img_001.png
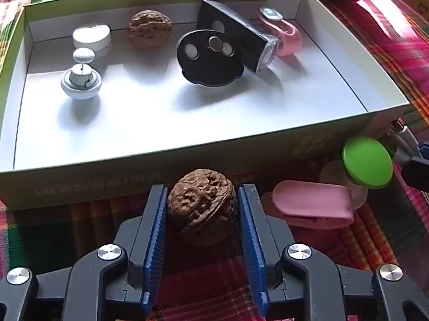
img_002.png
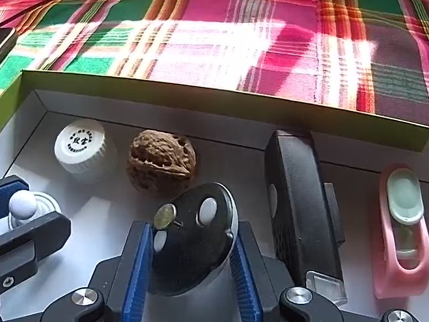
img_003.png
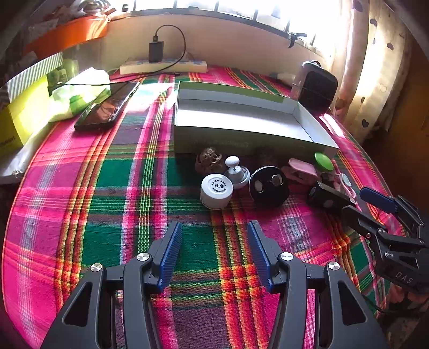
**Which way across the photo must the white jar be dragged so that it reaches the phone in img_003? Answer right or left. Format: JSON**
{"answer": "left"}

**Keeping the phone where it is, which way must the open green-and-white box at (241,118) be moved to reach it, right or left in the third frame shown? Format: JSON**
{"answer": "left"}

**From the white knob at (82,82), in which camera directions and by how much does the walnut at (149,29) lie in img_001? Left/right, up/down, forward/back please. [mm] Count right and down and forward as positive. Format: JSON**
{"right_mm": 36, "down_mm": -39, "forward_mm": 32}

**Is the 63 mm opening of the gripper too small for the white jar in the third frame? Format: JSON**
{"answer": false}

